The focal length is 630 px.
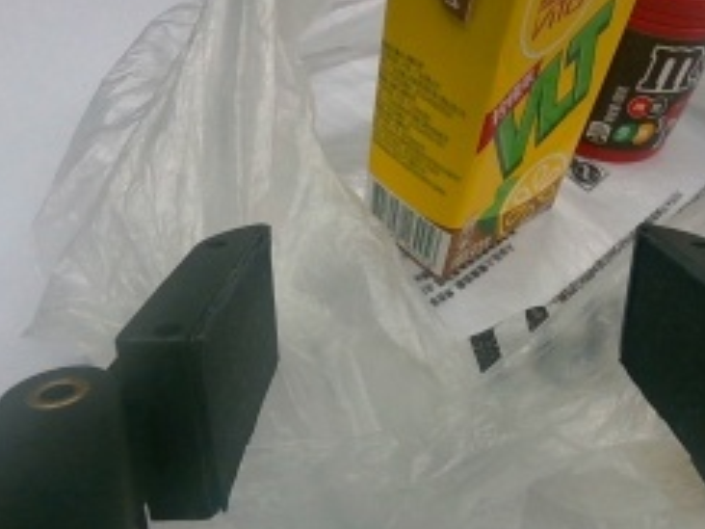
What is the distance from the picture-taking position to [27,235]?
0.217m

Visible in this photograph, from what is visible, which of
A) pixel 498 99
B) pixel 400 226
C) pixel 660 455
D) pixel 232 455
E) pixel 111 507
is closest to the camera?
pixel 111 507

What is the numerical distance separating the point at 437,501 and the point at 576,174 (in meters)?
0.179

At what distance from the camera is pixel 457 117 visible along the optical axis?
170mm

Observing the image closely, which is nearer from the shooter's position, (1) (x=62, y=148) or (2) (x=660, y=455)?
(2) (x=660, y=455)

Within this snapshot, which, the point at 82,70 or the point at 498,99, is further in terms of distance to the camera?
the point at 82,70

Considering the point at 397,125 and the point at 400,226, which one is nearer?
the point at 397,125

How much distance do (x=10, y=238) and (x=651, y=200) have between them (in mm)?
237

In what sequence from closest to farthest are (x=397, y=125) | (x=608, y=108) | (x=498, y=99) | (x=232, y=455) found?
(x=232, y=455) → (x=498, y=99) → (x=397, y=125) → (x=608, y=108)

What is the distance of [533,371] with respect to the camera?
0.132m

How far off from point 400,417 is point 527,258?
115 millimetres

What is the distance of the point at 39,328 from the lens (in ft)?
0.486

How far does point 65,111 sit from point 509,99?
0.604 ft

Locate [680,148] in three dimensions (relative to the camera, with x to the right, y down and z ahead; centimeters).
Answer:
(14.9, -5.2, 27.3)

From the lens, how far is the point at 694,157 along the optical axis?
269 millimetres

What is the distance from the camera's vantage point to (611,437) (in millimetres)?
123

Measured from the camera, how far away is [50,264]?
180 millimetres

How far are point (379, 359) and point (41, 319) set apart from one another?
7.8 cm

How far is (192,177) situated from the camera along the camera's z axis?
0.159 meters

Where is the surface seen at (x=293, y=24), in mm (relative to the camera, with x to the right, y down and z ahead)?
(-22, -91, 246)

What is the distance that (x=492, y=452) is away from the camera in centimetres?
11.8

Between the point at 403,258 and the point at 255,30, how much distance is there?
88mm

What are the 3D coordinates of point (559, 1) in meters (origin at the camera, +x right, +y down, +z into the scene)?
(0.051, -0.065, 0.154)
